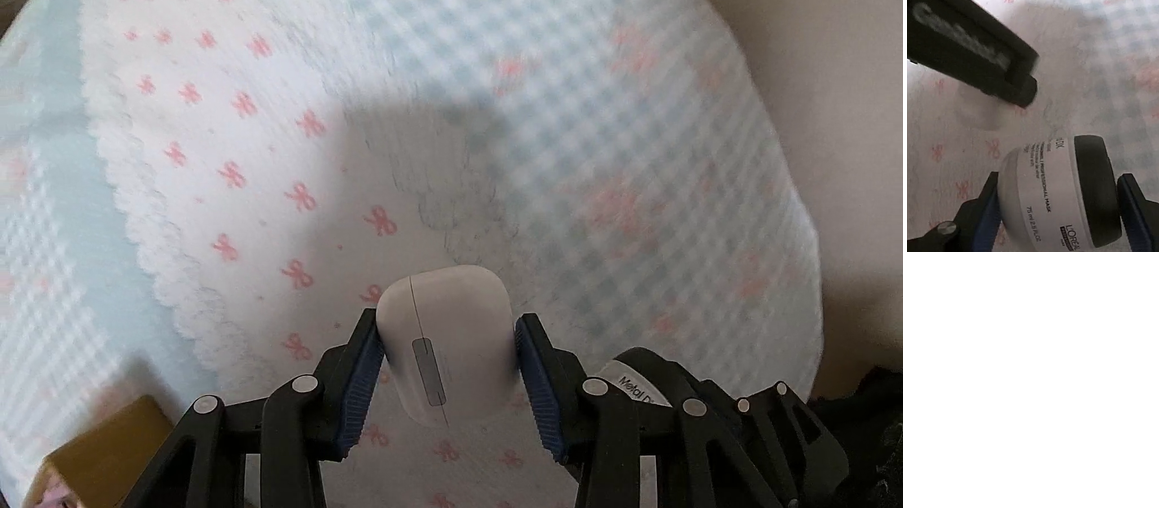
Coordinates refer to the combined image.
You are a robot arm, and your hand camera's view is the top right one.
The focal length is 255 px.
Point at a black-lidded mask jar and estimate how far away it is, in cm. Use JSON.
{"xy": [1059, 197], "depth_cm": 9.6}
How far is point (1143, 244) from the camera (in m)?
0.077
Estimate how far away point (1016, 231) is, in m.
0.099
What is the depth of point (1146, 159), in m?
0.157
